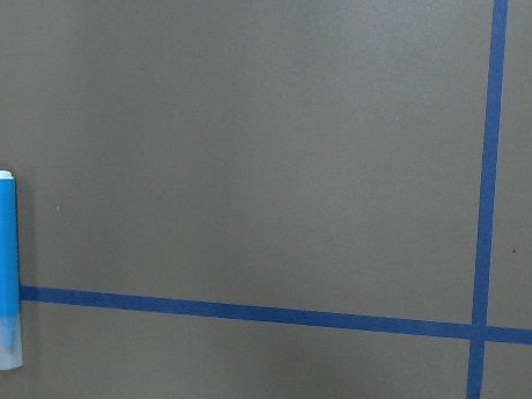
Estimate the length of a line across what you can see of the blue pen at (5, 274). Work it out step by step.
Physical span ≈ 13.3 cm
Endpoints: (2, 170), (9, 367)
Span in the image = √((9 − 2)² + (367 − 170)²) = 197 px
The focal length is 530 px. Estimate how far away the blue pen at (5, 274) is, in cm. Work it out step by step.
Depth = focal length × physical span / span in the image = 530 × 13.3 / 197 = 35.8 cm
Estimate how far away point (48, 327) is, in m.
0.369
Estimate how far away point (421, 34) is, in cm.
37.6
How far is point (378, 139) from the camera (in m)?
0.372
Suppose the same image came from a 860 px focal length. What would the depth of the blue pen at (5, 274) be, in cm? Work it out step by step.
Depth = focal length × physical span / span in the image = 860 × 13.3 / 197 = 58.1 cm
